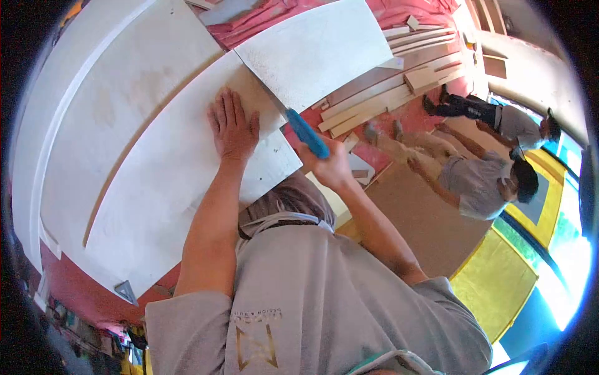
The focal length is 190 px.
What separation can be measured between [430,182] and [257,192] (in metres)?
1.106

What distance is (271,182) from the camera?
0.597m

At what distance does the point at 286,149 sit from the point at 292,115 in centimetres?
19.7

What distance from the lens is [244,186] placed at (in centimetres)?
57.6

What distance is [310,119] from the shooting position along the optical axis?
1.283 m

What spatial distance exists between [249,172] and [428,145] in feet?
5.260

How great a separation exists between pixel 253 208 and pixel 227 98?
346 mm

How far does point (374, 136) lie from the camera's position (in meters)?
1.568

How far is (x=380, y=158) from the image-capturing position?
5.571 ft

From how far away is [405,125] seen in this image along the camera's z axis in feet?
5.196

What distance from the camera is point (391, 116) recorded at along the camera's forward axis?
1514 mm

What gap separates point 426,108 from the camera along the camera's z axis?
157.3 centimetres

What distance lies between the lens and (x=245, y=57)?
0.370m

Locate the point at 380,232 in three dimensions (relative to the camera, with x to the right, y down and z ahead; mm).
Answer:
(165, 80, 371)

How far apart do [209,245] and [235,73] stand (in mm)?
391

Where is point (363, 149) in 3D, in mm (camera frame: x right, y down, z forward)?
(557, -392, 1617)

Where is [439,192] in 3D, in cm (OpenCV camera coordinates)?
(89.0, -0.7, 100.2)
